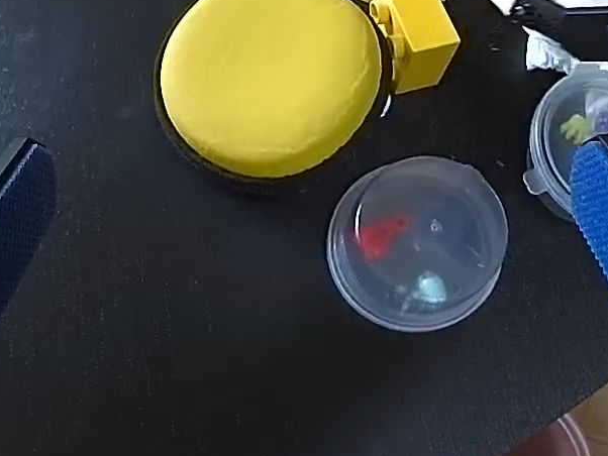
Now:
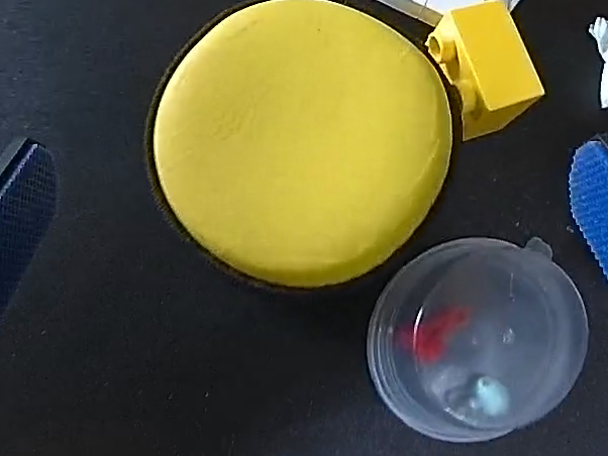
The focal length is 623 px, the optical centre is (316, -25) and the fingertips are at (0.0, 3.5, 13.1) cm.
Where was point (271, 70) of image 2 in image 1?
[245, 18]
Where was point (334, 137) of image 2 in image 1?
[290, 63]
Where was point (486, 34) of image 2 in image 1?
[413, 0]
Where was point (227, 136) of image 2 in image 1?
[211, 65]
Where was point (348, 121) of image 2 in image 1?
[300, 51]
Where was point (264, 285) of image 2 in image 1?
[237, 176]
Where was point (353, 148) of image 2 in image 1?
[304, 70]
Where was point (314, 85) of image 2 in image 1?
[276, 29]
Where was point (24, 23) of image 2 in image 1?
[59, 7]
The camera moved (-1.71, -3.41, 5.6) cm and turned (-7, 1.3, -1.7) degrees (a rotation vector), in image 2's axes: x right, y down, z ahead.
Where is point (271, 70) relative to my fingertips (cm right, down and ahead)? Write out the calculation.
Same point in image 1: (245, 18)
Lens distortion: small
Corrected for the turn = (245, 18) rotated by (7, -1.3, 1.7) degrees = (231, -61)
Shift in y = -61 − 70 = -131 px
Pixels from centre = -61 − (-25) = -36 px
Depth = (focal length × move down − pixels from centre × move ahead) / shift = (623 × (-3.41) − (-36) × 5.6) / (-131) = (-2124.43 − (-201.6)) / (-131) = -1922.83 / (-131) = 14.7 cm
Right of the camera = (x − centre x) × depth / focal length = (271 − 316) × 14.7 / 623 = -1.1 cm
Down from the camera = (y − centre y) × depth / focal length = (70 − (-25)) × 14.7 / 623 = 2.2 cm
From the fingertips = (right, down, depth) − fingertips = (-1.1, 2.2, 14.7) − (0.0, 3.5, 13.1) = (-1.1, -1.3, 1.6) cm
Between the fingers? no
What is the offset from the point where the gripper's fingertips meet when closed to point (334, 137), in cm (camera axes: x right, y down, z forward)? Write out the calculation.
Same point in image 1: (290, 63)
Lens distortion: small
Corrected for the turn = (290, 63) rotated by (7, -1.3, 1.7) degrees = (275, -15)
Shift in y = -15 − 137 = -152 px
Pixels from centre = -15 − (-25) = 10 px
Depth = (focal length × move down − pixels from centre × move ahead) / shift = (623 × (-3.41) − 10 × 5.6) / (-152) = (-2124.43 − 56) / (-152) = -2180.43 / (-152) = 14.3 cm
Right of the camera = (x − centre x) × depth / focal length = (334 − 316) × 14.3 / 623 = 0.4 cm
Down from the camera = (y − centre y) × depth / focal length = (137 − (-25)) × 14.3 / 623 = 3.7 cm
From the fingertips = (right, down, depth) − fingertips = (0.4, 3.7, 14.3) − (0.0, 3.5, 13.1) = (0.4, 0.2, 1.2) cm
Between the fingers? maybe
